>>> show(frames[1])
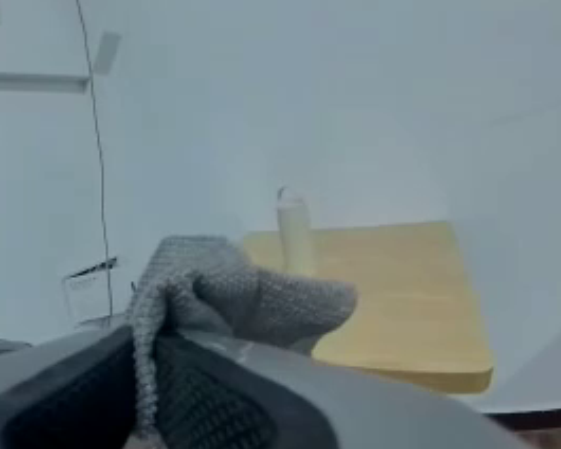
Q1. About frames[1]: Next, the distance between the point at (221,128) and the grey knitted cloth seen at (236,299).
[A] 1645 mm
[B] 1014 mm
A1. [B] 1014 mm

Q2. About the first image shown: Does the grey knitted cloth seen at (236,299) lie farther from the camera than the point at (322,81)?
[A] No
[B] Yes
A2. [A] No

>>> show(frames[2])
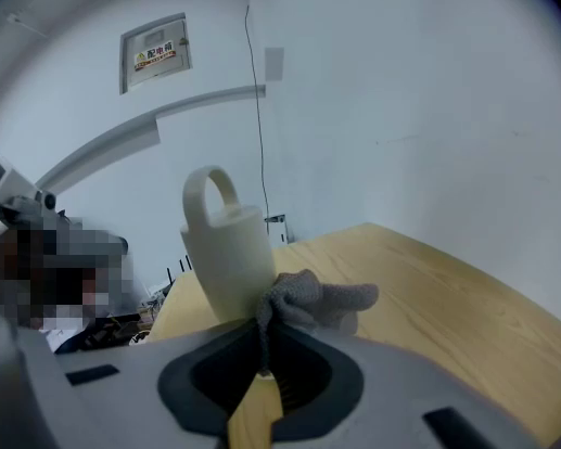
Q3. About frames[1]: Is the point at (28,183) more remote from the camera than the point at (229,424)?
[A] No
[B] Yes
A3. [B] Yes

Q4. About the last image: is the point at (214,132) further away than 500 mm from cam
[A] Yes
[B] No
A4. [A] Yes

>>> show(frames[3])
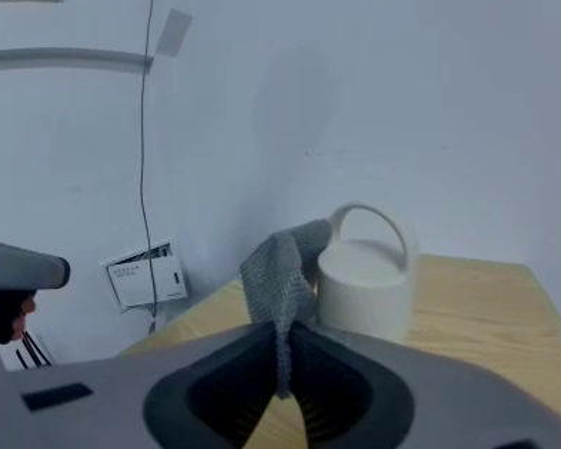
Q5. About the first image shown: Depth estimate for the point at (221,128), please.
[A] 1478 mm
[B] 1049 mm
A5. [B] 1049 mm

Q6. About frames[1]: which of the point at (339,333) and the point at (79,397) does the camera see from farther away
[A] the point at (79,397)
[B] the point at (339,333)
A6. [B] the point at (339,333)

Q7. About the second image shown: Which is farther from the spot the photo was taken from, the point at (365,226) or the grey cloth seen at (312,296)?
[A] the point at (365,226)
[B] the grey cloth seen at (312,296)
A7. [A] the point at (365,226)

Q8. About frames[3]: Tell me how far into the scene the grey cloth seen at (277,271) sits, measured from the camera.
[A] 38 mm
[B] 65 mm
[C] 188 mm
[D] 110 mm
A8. [D] 110 mm

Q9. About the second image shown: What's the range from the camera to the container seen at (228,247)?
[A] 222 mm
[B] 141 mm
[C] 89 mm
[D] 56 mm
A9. [C] 89 mm

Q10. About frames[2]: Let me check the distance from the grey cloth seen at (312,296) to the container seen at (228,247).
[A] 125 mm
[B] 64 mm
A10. [B] 64 mm

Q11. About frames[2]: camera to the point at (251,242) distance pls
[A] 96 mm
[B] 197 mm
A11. [A] 96 mm

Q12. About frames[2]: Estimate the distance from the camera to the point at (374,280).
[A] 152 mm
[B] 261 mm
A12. [B] 261 mm

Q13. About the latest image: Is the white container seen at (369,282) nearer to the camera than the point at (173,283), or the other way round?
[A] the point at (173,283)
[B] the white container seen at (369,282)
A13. [B] the white container seen at (369,282)

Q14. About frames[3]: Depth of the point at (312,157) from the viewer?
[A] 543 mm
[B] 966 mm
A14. [A] 543 mm

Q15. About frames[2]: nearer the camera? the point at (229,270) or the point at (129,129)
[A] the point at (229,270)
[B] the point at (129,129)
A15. [A] the point at (229,270)

